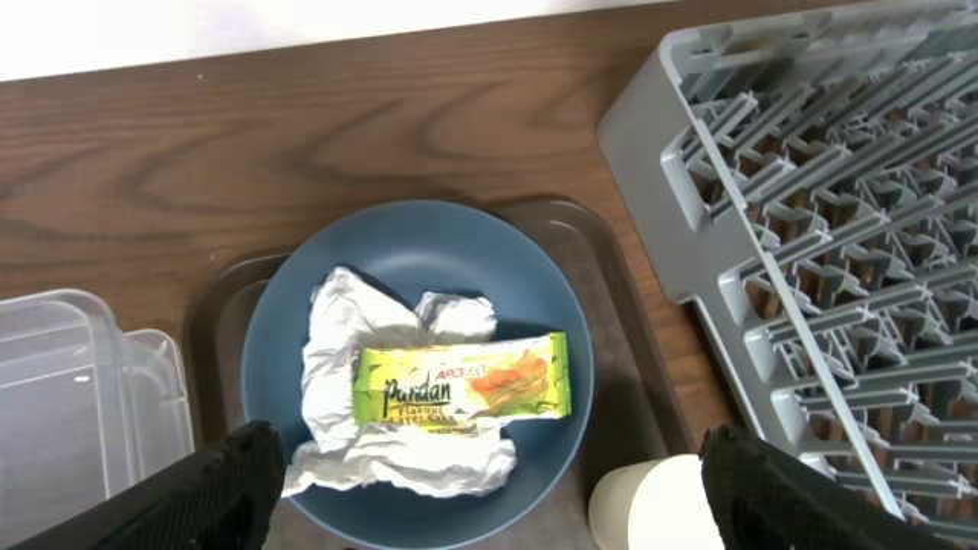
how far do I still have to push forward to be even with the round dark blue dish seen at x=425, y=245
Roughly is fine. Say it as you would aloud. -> Two hundred thirty-nine millimetres
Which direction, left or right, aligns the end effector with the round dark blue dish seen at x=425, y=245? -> Left
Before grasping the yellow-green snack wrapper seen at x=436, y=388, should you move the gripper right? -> Nope
